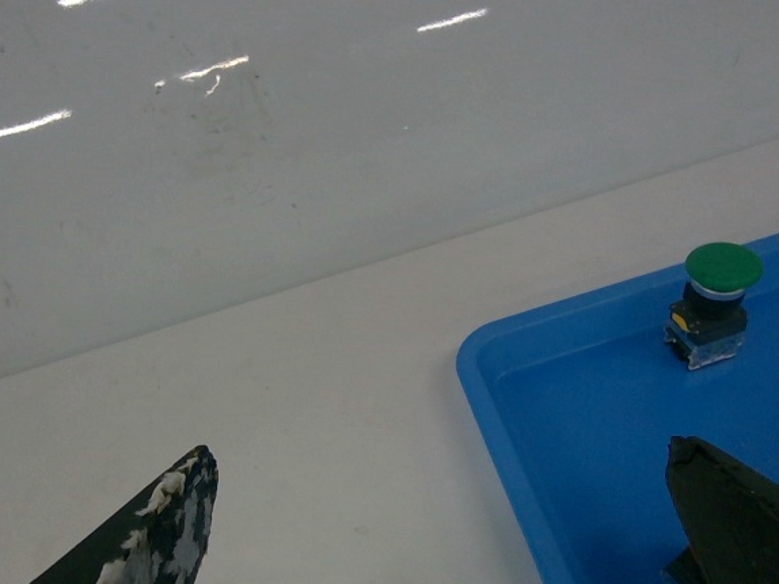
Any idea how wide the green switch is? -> Around 3.9 centimeters
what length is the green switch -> Around 8.0 centimeters
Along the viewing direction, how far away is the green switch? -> Around 30.5 centimeters
